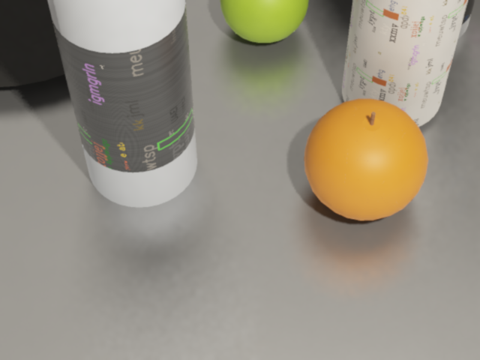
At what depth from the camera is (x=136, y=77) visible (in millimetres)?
515

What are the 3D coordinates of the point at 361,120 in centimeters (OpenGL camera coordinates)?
(7.5, 3.7, -56.8)

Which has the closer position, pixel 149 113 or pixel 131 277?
pixel 149 113

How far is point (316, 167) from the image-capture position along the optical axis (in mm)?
575

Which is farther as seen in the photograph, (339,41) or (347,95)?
(339,41)

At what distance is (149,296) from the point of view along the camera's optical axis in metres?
0.58

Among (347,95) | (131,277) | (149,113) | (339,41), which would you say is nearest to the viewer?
(149,113)

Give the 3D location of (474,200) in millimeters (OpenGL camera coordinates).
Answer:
(158, -14, -620)

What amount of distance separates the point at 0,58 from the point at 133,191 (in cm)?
16.9

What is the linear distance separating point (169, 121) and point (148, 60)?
0.199 ft

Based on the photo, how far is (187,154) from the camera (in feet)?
1.99

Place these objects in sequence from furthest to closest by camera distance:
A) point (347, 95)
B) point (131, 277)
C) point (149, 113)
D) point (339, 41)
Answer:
1. point (339, 41)
2. point (347, 95)
3. point (131, 277)
4. point (149, 113)

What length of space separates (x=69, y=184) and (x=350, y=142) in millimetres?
199

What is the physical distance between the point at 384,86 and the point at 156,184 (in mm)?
165

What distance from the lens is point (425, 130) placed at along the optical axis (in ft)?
2.15

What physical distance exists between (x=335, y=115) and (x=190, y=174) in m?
0.11

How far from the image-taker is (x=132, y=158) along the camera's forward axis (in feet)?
1.88

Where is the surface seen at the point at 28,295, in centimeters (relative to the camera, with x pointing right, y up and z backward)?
(-13.4, -7.3, -58.0)

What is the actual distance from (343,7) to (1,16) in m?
0.27

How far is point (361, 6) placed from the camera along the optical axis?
0.58m

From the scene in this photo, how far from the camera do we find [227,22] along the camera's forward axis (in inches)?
27.16

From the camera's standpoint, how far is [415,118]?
640 millimetres
